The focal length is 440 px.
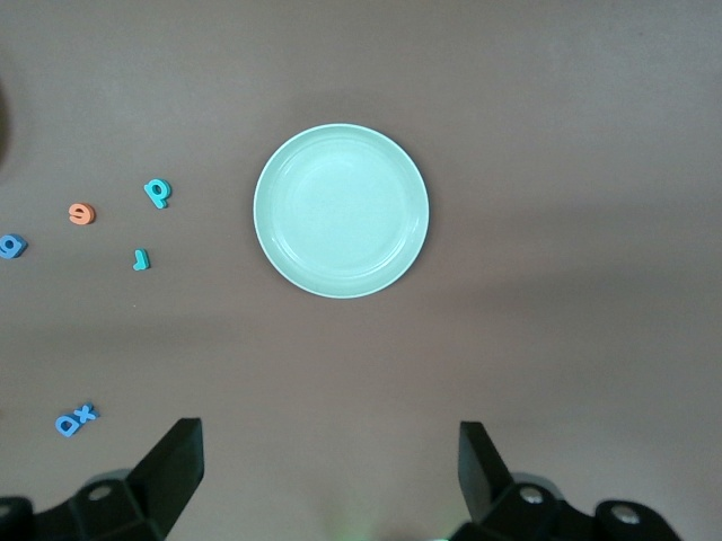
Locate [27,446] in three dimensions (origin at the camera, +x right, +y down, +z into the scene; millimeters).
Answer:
(-490, 255, 631)

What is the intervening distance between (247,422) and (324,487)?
0.152 m

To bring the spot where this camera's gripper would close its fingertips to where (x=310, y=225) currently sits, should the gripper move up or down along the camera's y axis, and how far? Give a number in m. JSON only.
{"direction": "up", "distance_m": 0.115}

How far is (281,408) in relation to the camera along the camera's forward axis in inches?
23.56

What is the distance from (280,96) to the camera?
48.3 cm

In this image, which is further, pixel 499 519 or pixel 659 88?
pixel 659 88

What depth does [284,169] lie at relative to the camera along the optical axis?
49.5 centimetres

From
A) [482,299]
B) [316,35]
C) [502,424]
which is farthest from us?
[502,424]

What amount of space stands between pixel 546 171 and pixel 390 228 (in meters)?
0.189

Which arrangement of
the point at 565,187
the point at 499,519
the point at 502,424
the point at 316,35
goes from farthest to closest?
the point at 502,424, the point at 565,187, the point at 316,35, the point at 499,519

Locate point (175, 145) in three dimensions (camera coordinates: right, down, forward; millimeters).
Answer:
(-217, -146, 500)

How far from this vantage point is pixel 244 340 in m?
0.570

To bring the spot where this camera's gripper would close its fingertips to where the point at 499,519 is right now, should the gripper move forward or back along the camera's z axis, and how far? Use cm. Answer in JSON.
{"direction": "back", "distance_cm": 6.7}

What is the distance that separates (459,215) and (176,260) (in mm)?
351

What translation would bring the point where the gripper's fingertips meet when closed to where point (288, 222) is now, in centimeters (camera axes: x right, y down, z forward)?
(-7.8, -11.8, 35.2)

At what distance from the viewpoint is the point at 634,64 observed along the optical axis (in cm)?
46.3

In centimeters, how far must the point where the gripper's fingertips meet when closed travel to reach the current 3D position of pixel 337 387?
43.3

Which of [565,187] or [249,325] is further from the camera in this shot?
[249,325]

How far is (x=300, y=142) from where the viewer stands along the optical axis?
0.479 m

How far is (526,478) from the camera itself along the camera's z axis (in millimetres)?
620

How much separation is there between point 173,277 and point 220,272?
6.2 centimetres

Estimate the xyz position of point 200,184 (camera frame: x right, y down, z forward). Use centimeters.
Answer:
(-19.3, -10.4, 51.3)

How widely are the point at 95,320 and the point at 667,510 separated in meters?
0.845

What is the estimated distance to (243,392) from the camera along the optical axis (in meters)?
0.593

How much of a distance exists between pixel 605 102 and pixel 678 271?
227 mm

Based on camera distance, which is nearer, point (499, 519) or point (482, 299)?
point (499, 519)

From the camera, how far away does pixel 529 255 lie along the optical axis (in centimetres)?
52.6
